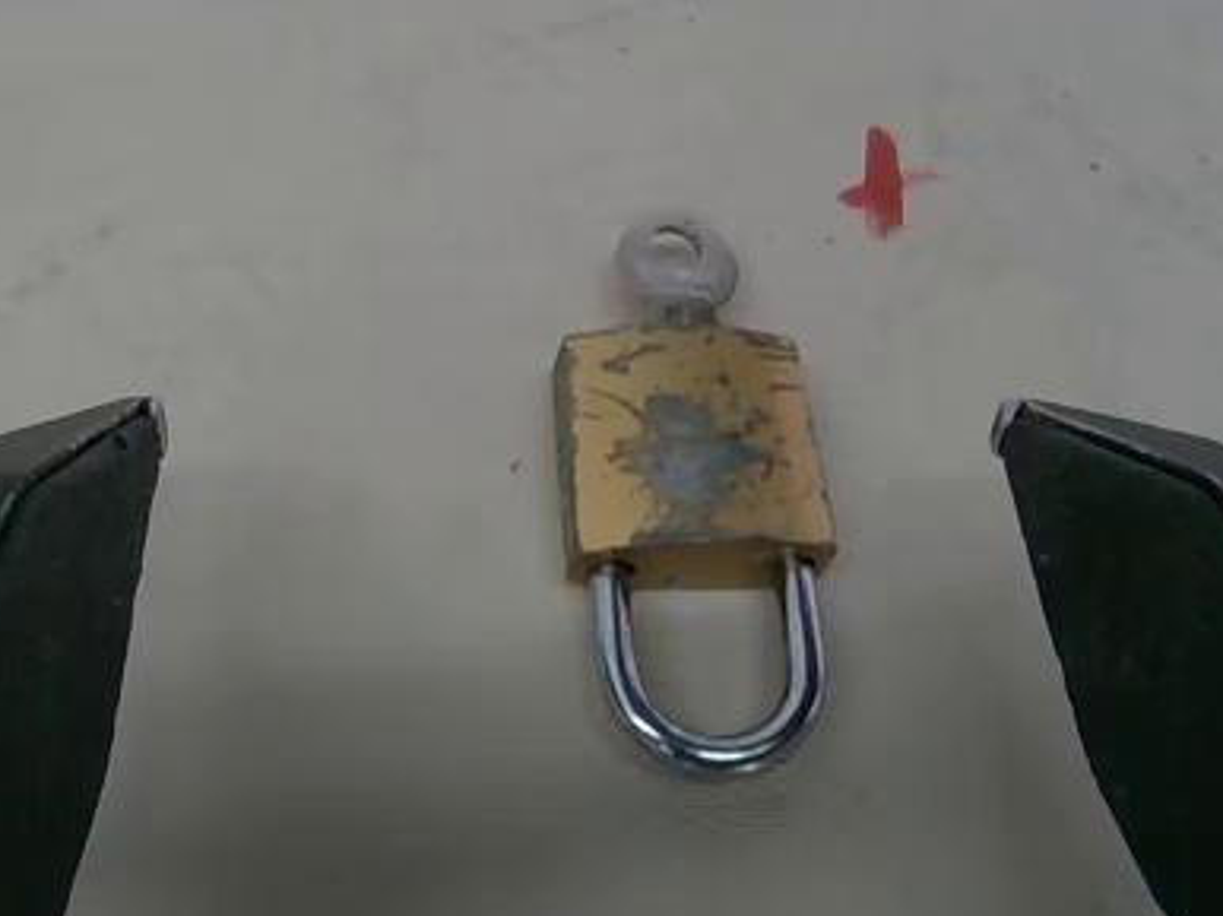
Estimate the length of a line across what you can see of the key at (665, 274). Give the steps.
Real size ≈ 1.3 cm
Endpoints: (619, 274), (736, 274)
Apparent size = 736 - 619 = 117 px
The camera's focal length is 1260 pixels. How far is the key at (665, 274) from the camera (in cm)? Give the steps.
Distance from the camera = focal length × real size / apparent size = 1260 × 1.3 / 117 = 14.0 cm
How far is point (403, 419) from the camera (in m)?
0.13
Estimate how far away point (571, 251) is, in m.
0.14
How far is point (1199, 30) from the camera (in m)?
0.16
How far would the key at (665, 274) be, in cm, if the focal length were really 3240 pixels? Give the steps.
Distance from the camera = focal length × real size / apparent size = 3240 × 1.3 / 117 = 36.0 cm
